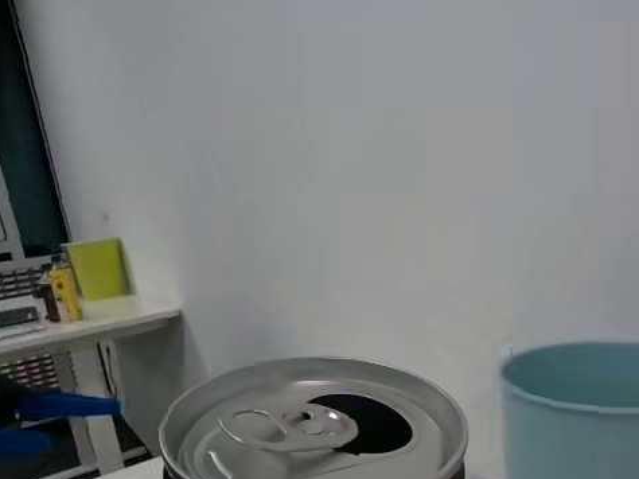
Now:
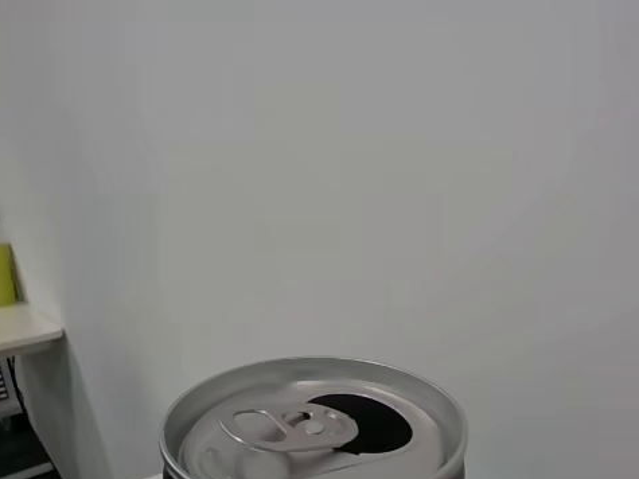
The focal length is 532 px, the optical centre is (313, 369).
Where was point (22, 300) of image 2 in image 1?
[129, 291]
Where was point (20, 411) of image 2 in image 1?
[111, 398]
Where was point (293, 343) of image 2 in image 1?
[453, 264]
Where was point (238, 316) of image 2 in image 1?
[395, 253]
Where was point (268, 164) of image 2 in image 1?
[438, 120]
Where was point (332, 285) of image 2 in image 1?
[497, 207]
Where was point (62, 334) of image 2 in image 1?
[178, 313]
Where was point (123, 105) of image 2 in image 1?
[280, 93]
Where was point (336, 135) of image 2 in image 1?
[509, 87]
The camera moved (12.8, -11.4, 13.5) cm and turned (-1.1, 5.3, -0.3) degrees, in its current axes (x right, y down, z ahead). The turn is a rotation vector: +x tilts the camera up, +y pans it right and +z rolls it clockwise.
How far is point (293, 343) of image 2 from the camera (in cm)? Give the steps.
Same point in image 1: (453, 264)
Lens distortion: small
Without the rotation = (453, 264) rotated by (1.1, -5.3, 0.3) degrees = (402, 256)
Parallax in x = 402 - 293 = 109 px
Pixels from centre = 402 - 313 = 89 px
Depth = (focal length * move right - pixels from centre * move ahead) / parallax = (532 * 12.8 - 89 * 13.5) / 109 = (6809.6 - 1201.5) / 109 = 5608.1 / 109 = 51.5 cm
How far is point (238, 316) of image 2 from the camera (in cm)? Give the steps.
Same point in image 1: (395, 253)
Lens distortion: small
Without the rotation = (395, 253) rotated by (1.1, -5.3, 0.3) degrees = (346, 244)
Parallax in x = 346 - 238 = 108 px
Pixels from centre = 346 - 313 = 33 px
Depth = (focal length * move right - pixels from centre * move ahead) / parallax = (532 * 12.8 - 33 * 13.5) / 108 = (6809.6 - 445.5) / 108 = 6364.1 / 108 = 58.9 cm
